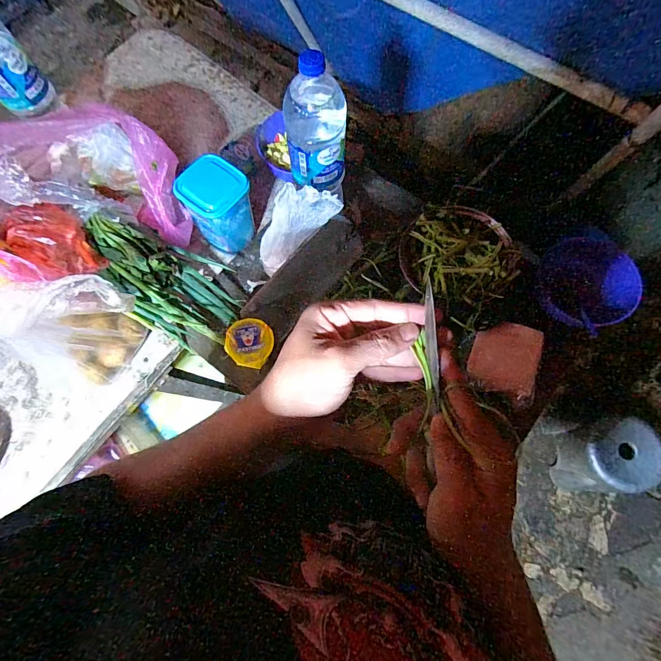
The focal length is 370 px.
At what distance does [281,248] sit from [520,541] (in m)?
1.335

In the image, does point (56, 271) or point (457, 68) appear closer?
point (56, 271)

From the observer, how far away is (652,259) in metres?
1.294

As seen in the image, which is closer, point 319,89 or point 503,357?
point 319,89

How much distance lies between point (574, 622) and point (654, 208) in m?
1.366

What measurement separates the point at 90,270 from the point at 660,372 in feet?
5.990

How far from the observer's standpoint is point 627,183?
105.2 centimetres

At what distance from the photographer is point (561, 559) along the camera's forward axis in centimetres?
124.1

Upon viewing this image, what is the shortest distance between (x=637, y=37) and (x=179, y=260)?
96.8cm

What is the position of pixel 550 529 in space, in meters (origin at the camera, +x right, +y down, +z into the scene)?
(0.758, 0.686, 1.273)

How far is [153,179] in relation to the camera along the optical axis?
55.8 cm

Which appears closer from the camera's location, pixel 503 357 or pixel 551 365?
pixel 503 357

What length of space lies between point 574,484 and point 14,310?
1.613 meters

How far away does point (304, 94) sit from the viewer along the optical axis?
1.528ft

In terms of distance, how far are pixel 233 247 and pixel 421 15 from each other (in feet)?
2.539

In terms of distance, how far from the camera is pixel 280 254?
1.913 ft

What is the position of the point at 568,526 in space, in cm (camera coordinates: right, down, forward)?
(81.7, 67.1, 126.7)

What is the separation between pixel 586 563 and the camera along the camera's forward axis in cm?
123.2

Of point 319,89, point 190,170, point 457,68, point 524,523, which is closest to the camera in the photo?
point 319,89

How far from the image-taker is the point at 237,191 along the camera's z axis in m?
0.595

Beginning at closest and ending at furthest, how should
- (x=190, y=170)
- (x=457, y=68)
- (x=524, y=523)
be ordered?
(x=190, y=170) → (x=457, y=68) → (x=524, y=523)

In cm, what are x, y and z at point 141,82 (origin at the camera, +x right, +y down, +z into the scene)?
(-41.4, -54.6, 81.2)

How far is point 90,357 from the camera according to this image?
592 mm
